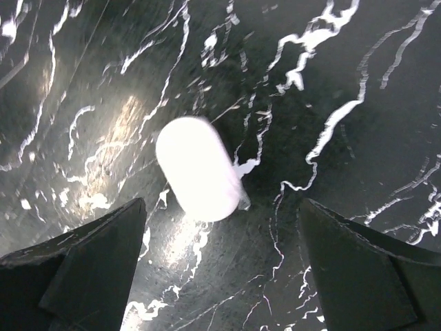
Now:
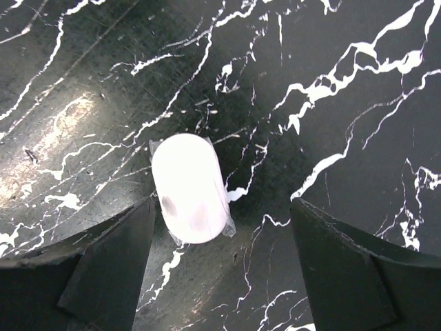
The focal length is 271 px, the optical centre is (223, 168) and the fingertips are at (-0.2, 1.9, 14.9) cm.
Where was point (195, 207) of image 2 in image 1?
[206, 189]
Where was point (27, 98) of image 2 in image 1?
[43, 119]
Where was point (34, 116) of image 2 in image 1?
[53, 134]
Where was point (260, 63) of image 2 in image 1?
[242, 25]
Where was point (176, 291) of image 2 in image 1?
[211, 268]
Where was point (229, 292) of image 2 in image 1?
[261, 263]
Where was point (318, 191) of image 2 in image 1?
[336, 146]
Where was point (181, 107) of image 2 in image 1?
[174, 93]
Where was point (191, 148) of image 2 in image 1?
[189, 132]
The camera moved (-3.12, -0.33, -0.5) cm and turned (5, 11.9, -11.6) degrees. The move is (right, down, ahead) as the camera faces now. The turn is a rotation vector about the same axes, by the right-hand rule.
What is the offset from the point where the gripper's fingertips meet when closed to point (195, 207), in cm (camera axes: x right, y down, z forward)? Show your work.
Match in image 1: (206, 189)
Lens distortion: small
Without the rotation = (206, 189) rotated by (-5, -11.9, 11.6) degrees = (141, 204)
Disparity in x = 141 − 195 = -54 px
Pixels from centre = 141 − 223 = -82 px
Depth = (focal length × move right − pixels from centre × move ahead) ÷ disparity = (271 × (-3.12) − (-82) × (-0.5)) ÷ (-54) = (-845.52 − 41) ÷ (-54) = -886.52 ÷ (-54) = 16.4 cm
Right of the camera = (x − centre x) × depth ÷ focal length = (195 − 223) × 16.4 ÷ 271 = -1.7 cm
Down from the camera = (y − centre y) × depth ÷ focal length = (207 − 168) × 16.4 ÷ 271 = 2.4 cm
From the fingertips = (right, down, depth) − fingertips = (-1.7, 2.4, 16.4) − (-0.2, 1.9, 14.9) = (-1.5, 0.5, 1.5) cm
Between the fingers? maybe
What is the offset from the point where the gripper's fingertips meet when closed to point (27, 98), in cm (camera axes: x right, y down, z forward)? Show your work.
Match in image 1: (43, 119)
Lens distortion: small
Without the rotation = (43, 119) rotated by (-5, -11.9, 11.6) degrees = (-33, 90)
Disparity in x = -33 − 27 = -60 px
Pixels from centre = -33 − 223 = -256 px
Depth = (focal length × move right − pixels from centre × move ahead) ÷ disparity = (271 × (-3.12) − (-256) × (-0.5)) ÷ (-60) = (-845.52 − 128) ÷ (-60) = -973.52 ÷ (-60) = 16.2 cm
Right of the camera ≈ -11.9 cm
Down from the camera ≈ -4.3 cm
From the fingertips = (right, down, depth) − fingertips = (-11.9, -4.3, 16.2) − (-0.2, 1.9, 14.9) = (-11.7, -6.2, 1.3) cm
Between the fingers? no
